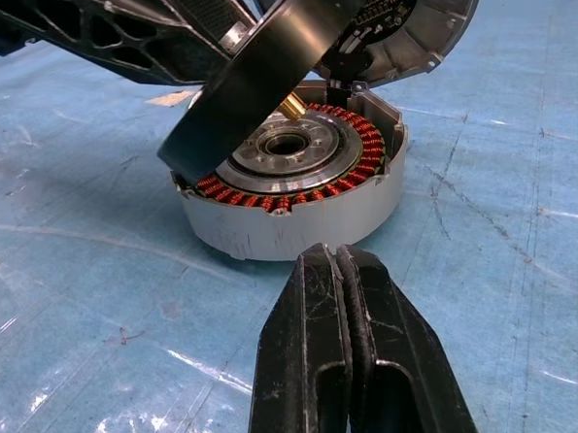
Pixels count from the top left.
Measure the straight-line distance from the motor housing at [294, 193] to the spot at pixel [84, 338]. No need to be exact.
9 cm
farther from camera: the motor housing at [294, 193] or the spot at pixel [177, 13]?
the motor housing at [294, 193]
What is the range offset of the spot at pixel [357, 80] behind the spot at pixel [245, 50]? No need to be exact.
8 cm
Which one's further back, the spot at pixel [516, 402] or the spot at pixel [220, 348]?
the spot at pixel [220, 348]
How far away from the viewer does the spot at pixel [84, 338] sit? No need to be exact.
13 cm
